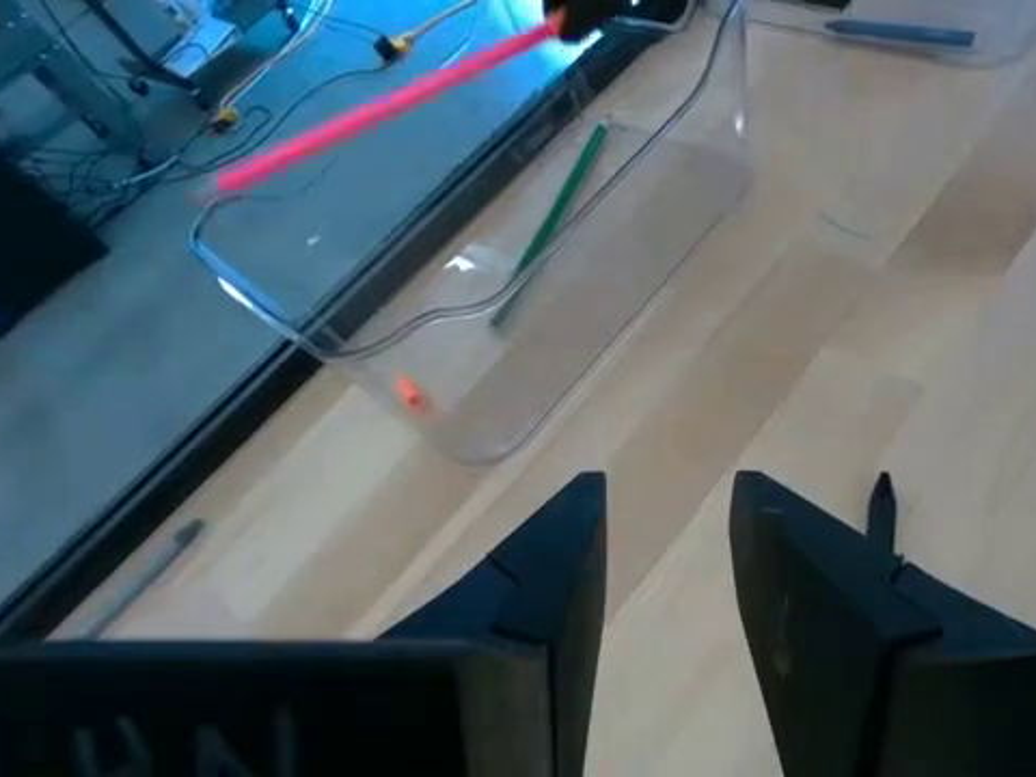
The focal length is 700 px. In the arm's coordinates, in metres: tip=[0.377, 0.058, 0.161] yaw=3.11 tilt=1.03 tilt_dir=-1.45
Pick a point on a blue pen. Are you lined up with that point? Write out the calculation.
Blue pen: pixel (939, 39)
Going straight down, the gripper lands at: (753, 743)
Offset right in the image ≈ 0.156 m
Offset up in the image ≈ 0.358 m
Image right, in the arm's axes = (cos(yaw), sin(yaw)) = (cos(3.11), sin(3.11)) = (-1.000, 0.032)
Image up, in the arm's axes = (-sin(yaw), cos(yaw)) = (-0.032, -1.000)
Move = offset right × image right + offset up × image up = 0.156 × (-1.000, 0.032) + 0.358 × (-0.032, -1.000) = (-0.167, -0.353) m
Target = tip + move = (0.377, 0.058) + (-0.167, -0.353) = (0.210, -0.295) m
Length of the move = √((-0.167)² + (-0.353)²) = 0.391 m
Lined up (within 0.02 m)? 0.391 ≥ 0.02, so no
